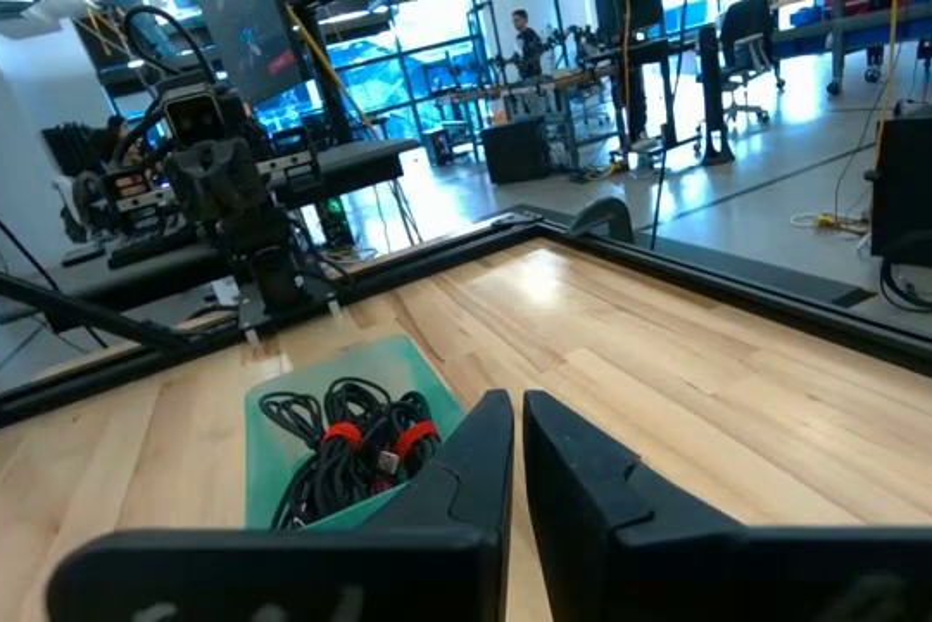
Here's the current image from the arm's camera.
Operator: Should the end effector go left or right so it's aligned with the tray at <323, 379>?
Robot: Left
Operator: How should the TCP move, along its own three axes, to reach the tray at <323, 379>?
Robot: Left: 12.1 centimetres, down: 13.8 centimetres and forward: 28.1 centimetres
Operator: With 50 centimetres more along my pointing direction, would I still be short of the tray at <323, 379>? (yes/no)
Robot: No
